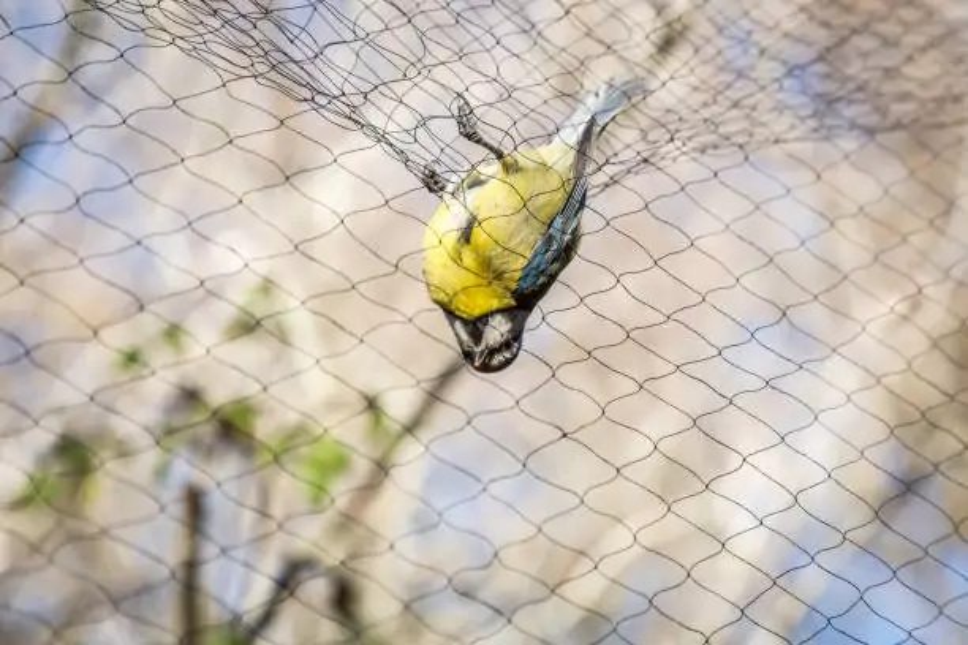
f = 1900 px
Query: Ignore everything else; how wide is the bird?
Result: 0.051 m
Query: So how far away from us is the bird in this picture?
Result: 0.570 m
